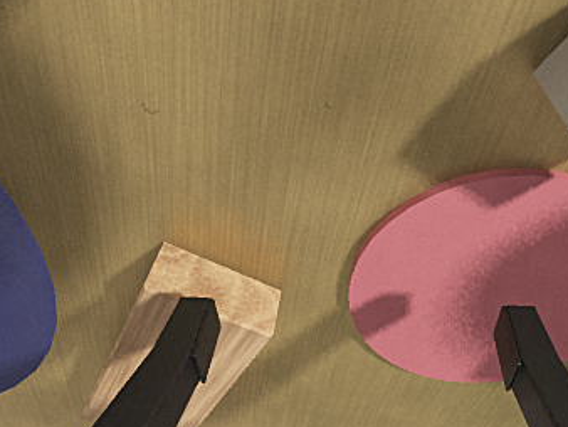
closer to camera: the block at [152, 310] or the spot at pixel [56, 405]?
the block at [152, 310]

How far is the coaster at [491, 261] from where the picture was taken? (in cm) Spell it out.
fourteen centimetres

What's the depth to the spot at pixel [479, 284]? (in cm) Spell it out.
fifteen centimetres

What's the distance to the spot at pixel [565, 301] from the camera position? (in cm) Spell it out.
fifteen centimetres

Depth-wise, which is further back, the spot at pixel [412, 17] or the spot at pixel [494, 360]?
the spot at pixel [494, 360]

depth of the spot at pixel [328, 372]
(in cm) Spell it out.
twenty centimetres

